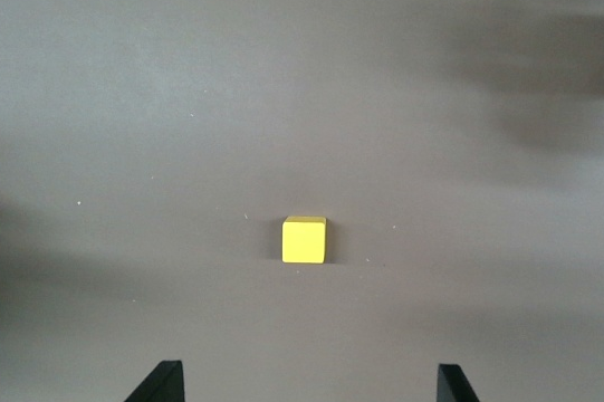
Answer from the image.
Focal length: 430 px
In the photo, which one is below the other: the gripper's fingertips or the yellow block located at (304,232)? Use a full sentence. The gripper's fingertips appear below the yellow block located at (304,232) in the photo.
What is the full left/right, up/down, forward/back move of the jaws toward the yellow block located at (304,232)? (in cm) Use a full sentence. Your fingertips get to the yellow block located at (304,232) if you move the hand 3.2 cm left, 0.0 cm up and 35.6 cm forward.
